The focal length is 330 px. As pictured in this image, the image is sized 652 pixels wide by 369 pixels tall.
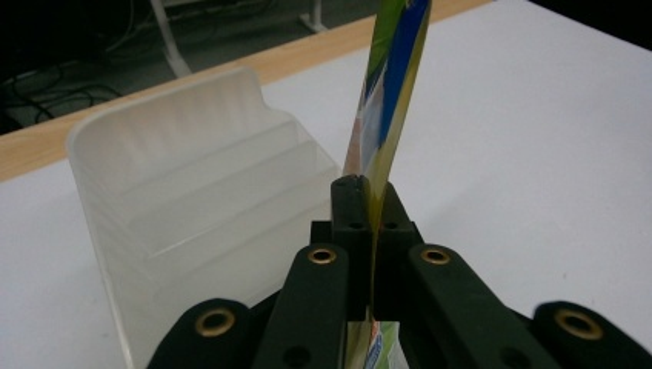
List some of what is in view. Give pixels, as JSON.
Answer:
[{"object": "rack", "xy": [192, 177]}, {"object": "pouch", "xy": [388, 99]}]

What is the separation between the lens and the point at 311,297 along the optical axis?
0.197 feet

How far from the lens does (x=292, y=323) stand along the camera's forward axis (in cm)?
5.5
